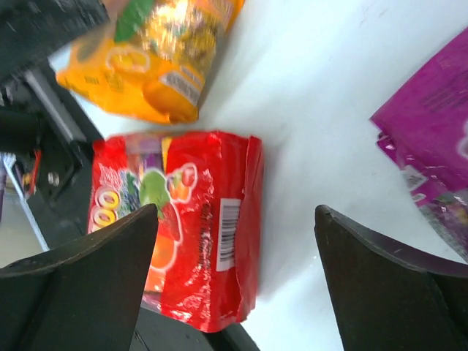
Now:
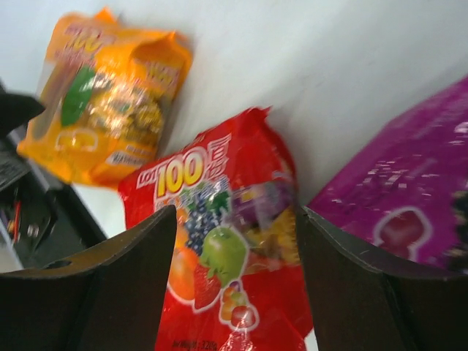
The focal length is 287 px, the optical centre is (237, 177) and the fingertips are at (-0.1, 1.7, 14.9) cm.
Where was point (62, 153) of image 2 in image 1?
[111, 73]
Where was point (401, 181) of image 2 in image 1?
out of view
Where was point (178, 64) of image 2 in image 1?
[232, 1]
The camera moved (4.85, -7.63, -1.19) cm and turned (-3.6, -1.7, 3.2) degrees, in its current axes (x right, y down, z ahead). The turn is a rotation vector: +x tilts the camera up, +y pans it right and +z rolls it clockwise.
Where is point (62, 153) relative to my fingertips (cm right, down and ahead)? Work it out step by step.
Match in image 1: (111, 73)
Lens distortion: small
Without the rotation = (111, 73) rotated by (3.6, 1.7, -3.2) degrees = (112, 61)
Parallax in y = 61 - 153 = -92 px
Pixels from centre = 61 - 177 = -116 px
Depth = (focal length * move down - pixels from centre * move ahead) / parallax = (287 * (-7.63) - (-116) * (-1.19)) / (-92) = (-2189.81 - 138.04) / (-92) = -2327.85 / (-92) = 25.3 cm
Right of the camera ~ -15.6 cm
Down from the camera ~ -2.1 cm
From the fingertips = (right, down, depth) - fingertips = (-15.6, -2.1, 25.3) - (-0.1, 1.7, 14.9) = (-15.5, -3.8, 10.4) cm
Between the fingers? no
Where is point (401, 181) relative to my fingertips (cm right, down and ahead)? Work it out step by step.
Match in image 1: out of view, so can't triangulate
Estimated depth ~ 15.3 cm
Right of the camera ~ 8.9 cm
Down from the camera ~ 0.2 cm
From the fingertips = (right, down, depth) - fingertips = (8.9, 0.2, 15.3) - (-0.1, 1.7, 14.9) = (9.0, -1.5, 0.4) cm
Between the fingers? no
